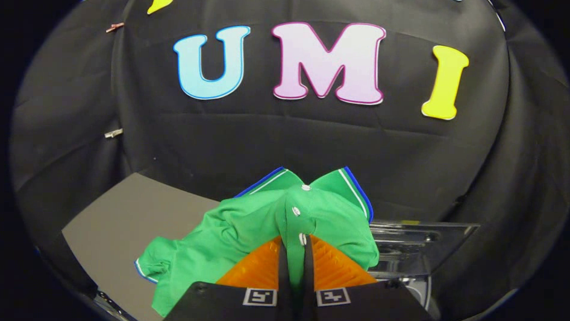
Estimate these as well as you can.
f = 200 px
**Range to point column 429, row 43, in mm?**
Approx. 416 millimeters

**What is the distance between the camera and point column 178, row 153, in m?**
Approx. 0.900 meters

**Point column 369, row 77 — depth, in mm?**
Approx. 547 millimeters

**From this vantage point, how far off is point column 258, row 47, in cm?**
Approx. 58.7 centimeters

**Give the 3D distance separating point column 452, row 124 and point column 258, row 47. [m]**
Approx. 0.790 meters

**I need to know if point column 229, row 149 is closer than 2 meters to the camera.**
Yes

